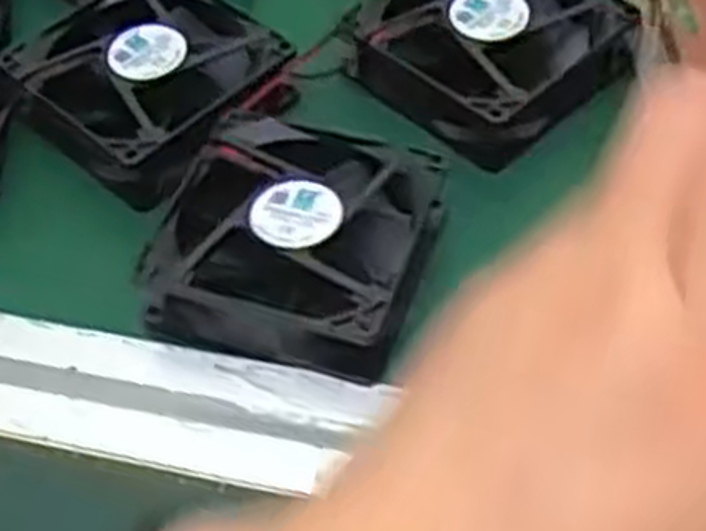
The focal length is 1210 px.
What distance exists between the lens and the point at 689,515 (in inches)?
7.48

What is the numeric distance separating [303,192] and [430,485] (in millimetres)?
203

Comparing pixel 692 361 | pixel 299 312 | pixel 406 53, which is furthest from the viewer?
pixel 406 53

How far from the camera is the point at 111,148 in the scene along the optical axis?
0.405 metres

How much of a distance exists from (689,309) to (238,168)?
0.228 meters

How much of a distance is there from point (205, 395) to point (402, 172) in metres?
0.097

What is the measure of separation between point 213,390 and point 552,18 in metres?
0.193

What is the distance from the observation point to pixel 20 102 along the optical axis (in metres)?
0.436

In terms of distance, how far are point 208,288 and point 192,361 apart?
0.024 meters

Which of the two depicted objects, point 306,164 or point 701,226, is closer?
point 701,226

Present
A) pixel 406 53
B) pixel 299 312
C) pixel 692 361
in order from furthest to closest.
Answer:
pixel 406 53 → pixel 299 312 → pixel 692 361

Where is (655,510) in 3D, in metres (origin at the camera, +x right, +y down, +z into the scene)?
(0.046, 0.038, 0.189)

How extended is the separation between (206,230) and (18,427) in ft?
0.275

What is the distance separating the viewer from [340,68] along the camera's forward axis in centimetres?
45.7

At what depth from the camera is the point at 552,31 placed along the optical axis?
1.479ft

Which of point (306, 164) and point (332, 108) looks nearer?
point (306, 164)

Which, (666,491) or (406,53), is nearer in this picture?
(666,491)

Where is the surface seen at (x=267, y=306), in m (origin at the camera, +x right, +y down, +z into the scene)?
(-0.026, 0.013, 0.371)

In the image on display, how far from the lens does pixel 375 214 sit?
0.386 m

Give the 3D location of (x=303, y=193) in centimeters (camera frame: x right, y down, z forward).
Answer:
(-1.6, -2.3, 38.8)

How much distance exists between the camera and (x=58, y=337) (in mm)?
385

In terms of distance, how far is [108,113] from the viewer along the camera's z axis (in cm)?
42.7

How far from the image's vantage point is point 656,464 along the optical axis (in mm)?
189
